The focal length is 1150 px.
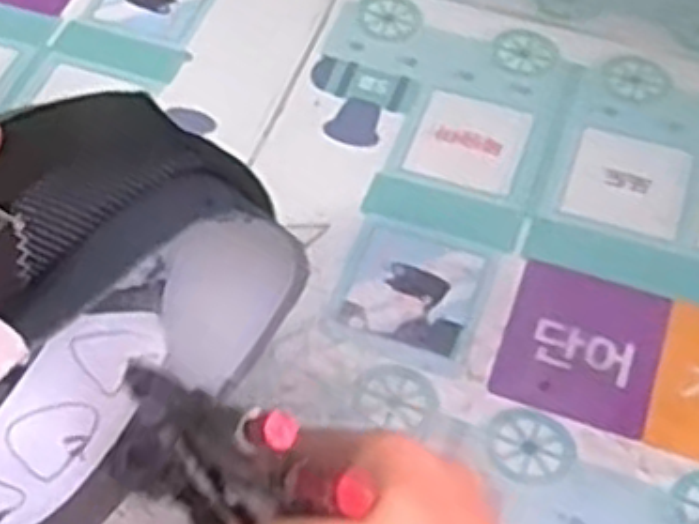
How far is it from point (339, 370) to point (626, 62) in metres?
0.28

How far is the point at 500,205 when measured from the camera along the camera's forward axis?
0.65 meters

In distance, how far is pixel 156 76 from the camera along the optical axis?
0.69m

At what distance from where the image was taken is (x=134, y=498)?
522 millimetres

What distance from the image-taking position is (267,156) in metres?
0.66

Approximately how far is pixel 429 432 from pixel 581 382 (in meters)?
0.08

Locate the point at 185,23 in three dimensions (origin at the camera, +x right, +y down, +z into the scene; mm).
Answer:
(-105, -152, 725)

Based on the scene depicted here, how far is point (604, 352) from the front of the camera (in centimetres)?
59.3

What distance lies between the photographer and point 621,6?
2.504ft

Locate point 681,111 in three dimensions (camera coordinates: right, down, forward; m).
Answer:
(0.187, -0.086, 0.702)

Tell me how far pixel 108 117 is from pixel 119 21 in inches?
9.52

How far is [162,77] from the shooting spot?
692 millimetres

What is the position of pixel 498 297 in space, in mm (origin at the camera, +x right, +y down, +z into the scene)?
(74, 18, 610)

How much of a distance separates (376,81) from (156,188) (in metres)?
0.29

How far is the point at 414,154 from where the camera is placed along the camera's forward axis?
0.67 m

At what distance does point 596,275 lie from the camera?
0.63 m
